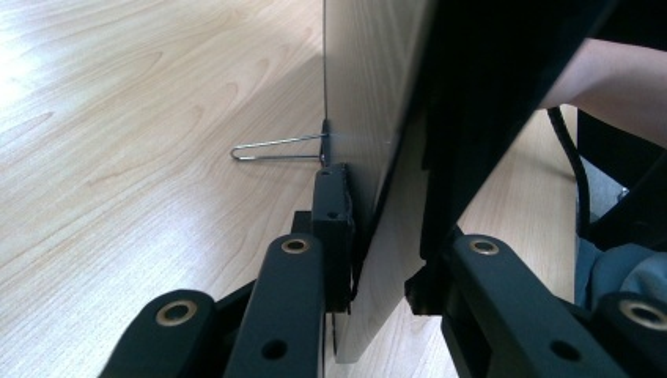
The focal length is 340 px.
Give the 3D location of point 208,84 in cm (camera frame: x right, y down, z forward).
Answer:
(-10.5, -8.8, 28.5)

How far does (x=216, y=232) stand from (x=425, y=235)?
0.180 metres

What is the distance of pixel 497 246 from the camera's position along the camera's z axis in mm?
76

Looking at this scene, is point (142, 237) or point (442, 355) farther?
point (442, 355)

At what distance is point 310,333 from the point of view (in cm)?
5.3

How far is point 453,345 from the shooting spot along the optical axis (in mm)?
76

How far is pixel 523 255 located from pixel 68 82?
1.273 ft

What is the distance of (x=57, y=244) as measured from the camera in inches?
7.35

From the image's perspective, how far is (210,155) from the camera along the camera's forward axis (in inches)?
9.82

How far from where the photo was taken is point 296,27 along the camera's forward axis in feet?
1.215

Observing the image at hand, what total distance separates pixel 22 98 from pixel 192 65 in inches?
4.60

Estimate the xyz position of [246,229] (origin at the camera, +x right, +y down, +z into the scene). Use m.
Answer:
(-0.058, 0.027, 0.229)

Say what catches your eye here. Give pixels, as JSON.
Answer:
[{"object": "thin board", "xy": [378, 95]}, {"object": "thin wire stand", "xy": [276, 147]}]

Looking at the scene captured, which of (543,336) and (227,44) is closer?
(543,336)

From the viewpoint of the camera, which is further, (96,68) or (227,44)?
(227,44)

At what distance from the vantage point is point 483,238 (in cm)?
7.9

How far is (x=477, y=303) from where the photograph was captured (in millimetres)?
64

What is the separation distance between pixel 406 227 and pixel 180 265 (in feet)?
0.573
